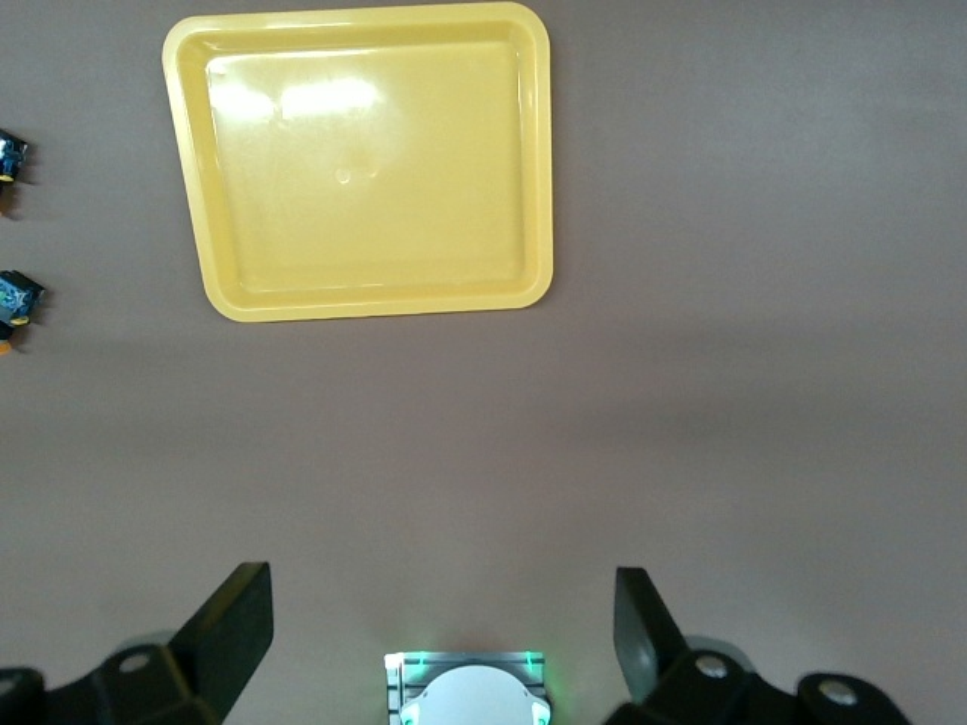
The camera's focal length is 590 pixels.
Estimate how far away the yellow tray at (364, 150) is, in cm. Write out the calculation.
Physical span ≈ 33.5 cm
Edges: (182, 171), (551, 152)
Span in the image = √((551 - 182)² + (171 - 152)²) = 369 px
Depth = focal length × physical span / span in the image = 590 × 33.5 / 369 = 53.6 cm
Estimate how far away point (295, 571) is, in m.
0.681
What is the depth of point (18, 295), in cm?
55.7
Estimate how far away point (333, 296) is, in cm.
57.8
